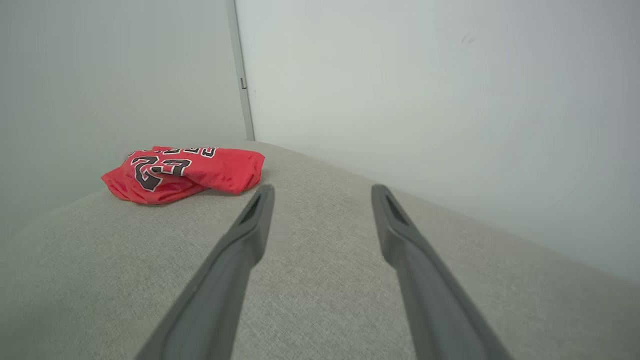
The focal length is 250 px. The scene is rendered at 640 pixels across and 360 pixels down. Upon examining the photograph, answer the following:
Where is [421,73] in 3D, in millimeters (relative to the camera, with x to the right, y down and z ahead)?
(209, -214, 495)

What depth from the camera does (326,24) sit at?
1.920 feet

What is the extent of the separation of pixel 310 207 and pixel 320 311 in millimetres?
167

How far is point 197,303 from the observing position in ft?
0.20

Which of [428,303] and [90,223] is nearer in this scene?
[428,303]

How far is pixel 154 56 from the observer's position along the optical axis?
614 mm

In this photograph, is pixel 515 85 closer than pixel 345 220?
No

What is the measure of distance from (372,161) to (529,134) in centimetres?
32.5

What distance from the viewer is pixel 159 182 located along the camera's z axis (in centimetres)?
37.3

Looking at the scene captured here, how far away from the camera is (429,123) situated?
20.41 inches

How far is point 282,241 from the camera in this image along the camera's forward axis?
1.033ft

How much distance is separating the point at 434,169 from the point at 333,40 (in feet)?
1.29

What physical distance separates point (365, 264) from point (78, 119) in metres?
0.69

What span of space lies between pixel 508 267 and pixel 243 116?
2.784ft

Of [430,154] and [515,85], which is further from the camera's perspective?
[430,154]

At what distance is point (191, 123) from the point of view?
0.74 meters

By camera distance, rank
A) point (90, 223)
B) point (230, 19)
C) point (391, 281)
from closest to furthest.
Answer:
point (391, 281) → point (90, 223) → point (230, 19)

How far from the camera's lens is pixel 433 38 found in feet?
1.50

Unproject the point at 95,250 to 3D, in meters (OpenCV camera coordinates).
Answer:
(-0.295, 0.096, 0.308)

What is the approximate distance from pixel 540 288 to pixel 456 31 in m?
0.43

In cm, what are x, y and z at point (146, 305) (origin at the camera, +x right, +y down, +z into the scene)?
(-17.9, 13.3, 24.5)

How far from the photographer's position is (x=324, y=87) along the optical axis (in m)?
0.66

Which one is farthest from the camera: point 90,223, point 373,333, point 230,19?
point 230,19
